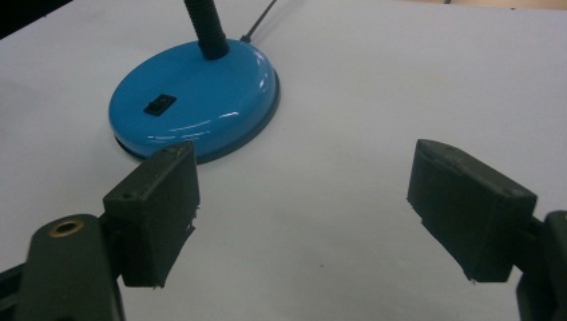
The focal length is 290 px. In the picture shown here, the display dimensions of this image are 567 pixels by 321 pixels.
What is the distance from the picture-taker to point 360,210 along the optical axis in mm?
168

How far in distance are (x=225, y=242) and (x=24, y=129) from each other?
236mm

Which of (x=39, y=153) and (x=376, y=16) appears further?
(x=376, y=16)

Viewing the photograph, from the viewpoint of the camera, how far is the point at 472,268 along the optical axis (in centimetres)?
7.3

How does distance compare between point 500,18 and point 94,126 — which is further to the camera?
point 500,18

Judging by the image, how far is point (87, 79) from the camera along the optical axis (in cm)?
30.3

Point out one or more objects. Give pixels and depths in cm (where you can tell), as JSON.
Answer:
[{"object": "black rocker switch", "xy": [161, 104], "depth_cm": 21.3}, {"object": "cord", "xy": [257, 23]}]

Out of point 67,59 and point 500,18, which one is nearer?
point 500,18

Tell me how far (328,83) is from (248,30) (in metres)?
0.13

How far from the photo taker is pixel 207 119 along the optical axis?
0.658ft

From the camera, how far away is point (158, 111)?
21.0 centimetres

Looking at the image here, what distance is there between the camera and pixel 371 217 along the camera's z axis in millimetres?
164

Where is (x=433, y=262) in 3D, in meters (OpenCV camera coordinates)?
(0.076, 0.051, 0.145)

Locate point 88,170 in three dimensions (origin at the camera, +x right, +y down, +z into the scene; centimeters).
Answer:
(-14.7, 0.8, 21.8)

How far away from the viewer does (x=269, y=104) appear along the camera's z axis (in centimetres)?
22.1

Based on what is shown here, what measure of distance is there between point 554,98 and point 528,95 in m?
0.01

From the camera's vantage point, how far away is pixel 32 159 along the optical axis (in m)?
0.23
